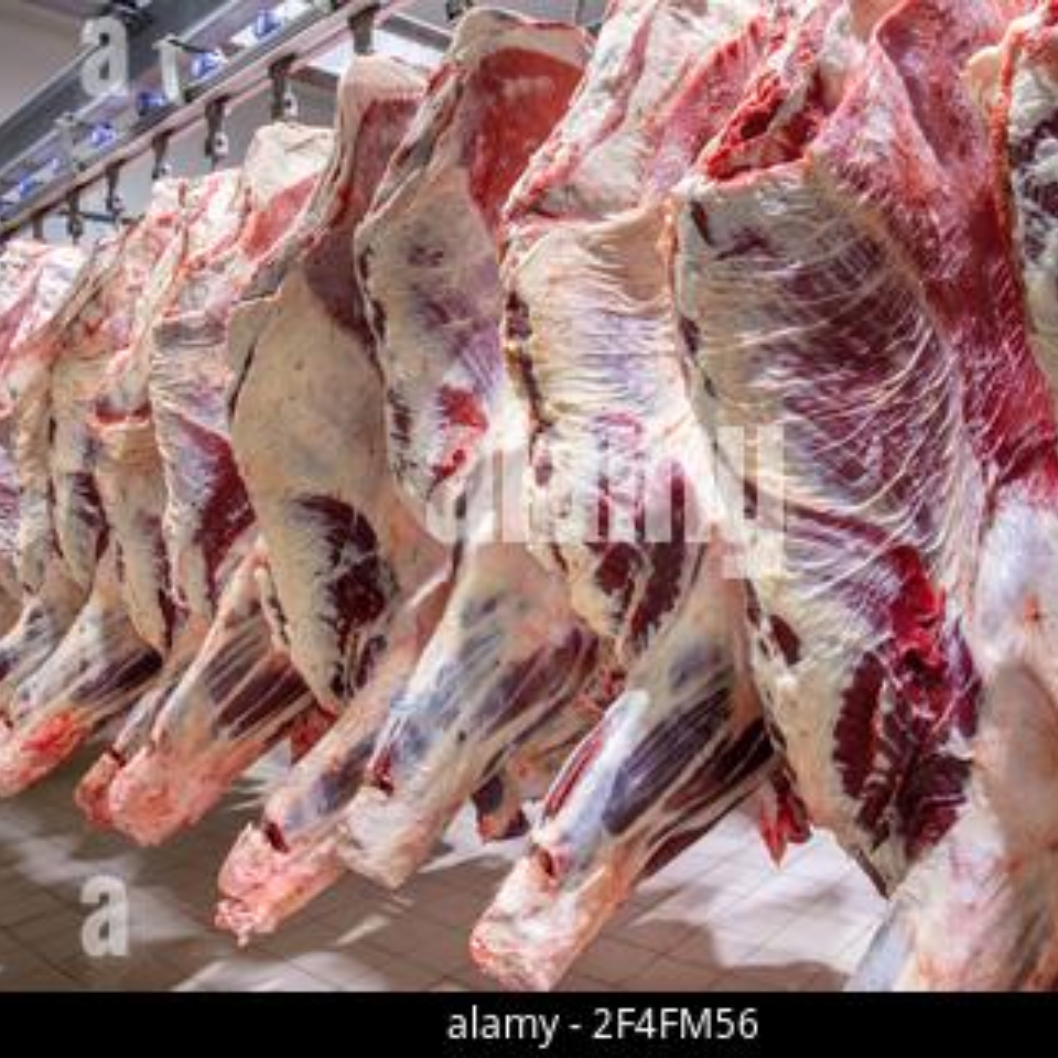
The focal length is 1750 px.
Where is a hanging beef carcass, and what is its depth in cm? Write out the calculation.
Pixel: (325, 494)
Edge pixels: (292, 910), (358, 57)
Size in pixels = √((358 - 292)² + (910 - 57)²) = 856 px
Physical size ≈ 125.0 cm
Distance = focal length × physical size / size in pixels = 1750 × 125.0 / 856 = 255.5 cm
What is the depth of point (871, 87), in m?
1.882
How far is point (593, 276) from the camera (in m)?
2.138
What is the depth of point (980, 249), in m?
1.952
